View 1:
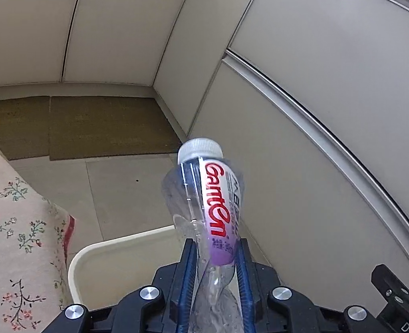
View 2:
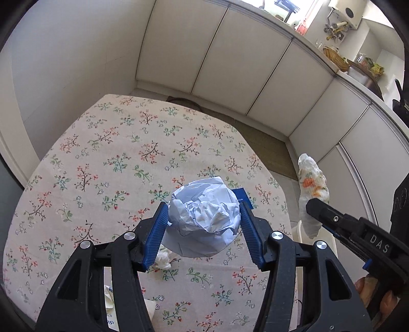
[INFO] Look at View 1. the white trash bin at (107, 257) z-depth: 26.2 cm
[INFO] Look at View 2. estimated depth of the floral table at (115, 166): 27.7 cm
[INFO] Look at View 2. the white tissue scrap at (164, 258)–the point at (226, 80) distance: 94.5 cm
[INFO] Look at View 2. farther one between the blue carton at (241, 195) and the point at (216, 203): the blue carton at (241, 195)
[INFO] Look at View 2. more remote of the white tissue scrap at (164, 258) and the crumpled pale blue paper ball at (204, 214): the white tissue scrap
